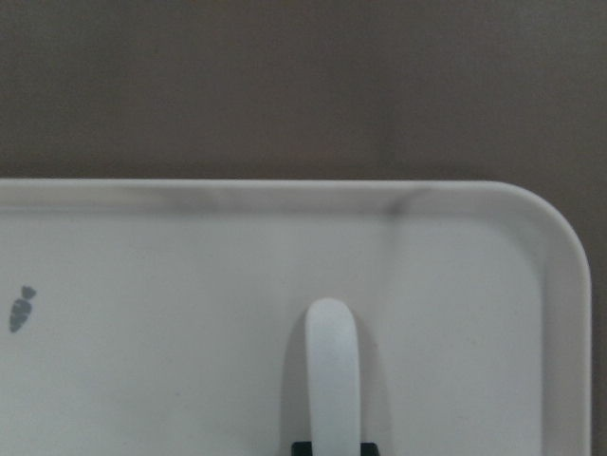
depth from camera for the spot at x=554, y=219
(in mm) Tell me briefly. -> The spot at x=554, y=219 appears at a camera distance of 148 millimetres.
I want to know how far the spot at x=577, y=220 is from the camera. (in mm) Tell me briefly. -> From the lens, the spot at x=577, y=220 is about 157 millimetres away.
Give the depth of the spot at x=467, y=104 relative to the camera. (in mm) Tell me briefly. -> Seen from the camera, the spot at x=467, y=104 lies at a depth of 159 millimetres.
